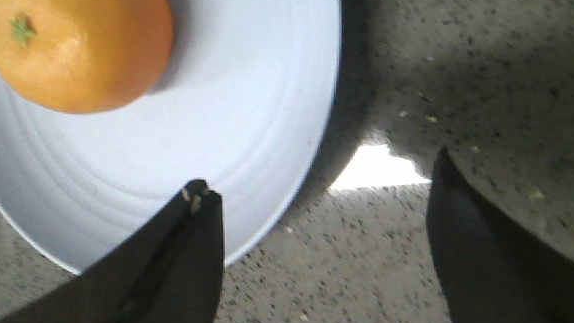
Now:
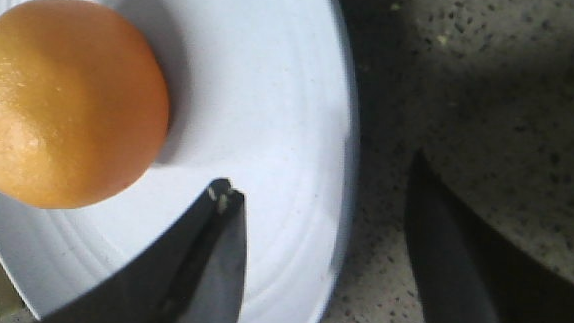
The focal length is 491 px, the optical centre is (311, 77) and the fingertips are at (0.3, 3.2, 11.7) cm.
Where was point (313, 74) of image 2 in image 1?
out of view
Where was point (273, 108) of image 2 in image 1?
[263, 28]
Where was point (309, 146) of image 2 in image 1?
[293, 53]
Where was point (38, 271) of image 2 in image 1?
[28, 203]
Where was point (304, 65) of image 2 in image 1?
out of view
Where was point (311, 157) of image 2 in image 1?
[295, 61]
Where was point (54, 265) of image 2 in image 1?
[43, 199]
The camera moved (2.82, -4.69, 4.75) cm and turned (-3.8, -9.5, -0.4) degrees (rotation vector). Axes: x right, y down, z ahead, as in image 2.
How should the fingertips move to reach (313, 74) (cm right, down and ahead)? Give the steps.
In image 1: out of view, so can't triangulate
Depth ≈ 15.2 cm
Right of the camera = (x - centre x) · depth / focal length = (313 - 311) · 15.2 / 491 = 0.1 cm
Down from the camera = (y - centre y) · depth / focal length = (74 - 77) · 15.2 / 491 = -0.1 cm
From the fingertips = (right, down, depth) - fingertips = (0.1, -0.1, 15.2) - (0.3, 3.2, 11.7) = (-0.2, -3.3, 3.5) cm
Between the fingers? no
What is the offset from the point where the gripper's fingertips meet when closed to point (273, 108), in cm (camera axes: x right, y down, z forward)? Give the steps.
In image 1: (263, 28)
Lens distortion: small
Corrected for the turn = (263, 28) rotated by (3.8, 9.5, 0.4) degrees = (345, -5)
Parallax in y = -5 - 108 = -113 px
Pixels from centre = -5 - 77 = -82 px
Depth = (focal length · move down - pixels from centre · move ahead) / parallax = (491 · (-4.69) - (-82) · 4.75) / (-113) = (-2302.79 - (-389.5)) / (-113) = -1913.29 / (-113) = 16.9 cm
Right of the camera = (x - centre x) · depth / focal length = (273 - 311) · 16.9 / 491 = -1.3 cm
Down from the camera = (y - centre y) · depth / focal length = (108 - 77) · 16.9 / 491 = 1.1 cm
From the fingertips = (right, down, depth) - fingertips = (-1.3, 1.1, 16.9) - (0.3, 3.2, 11.7) = (-1.6, -2.1, 5.2) cm
Between the fingers? no
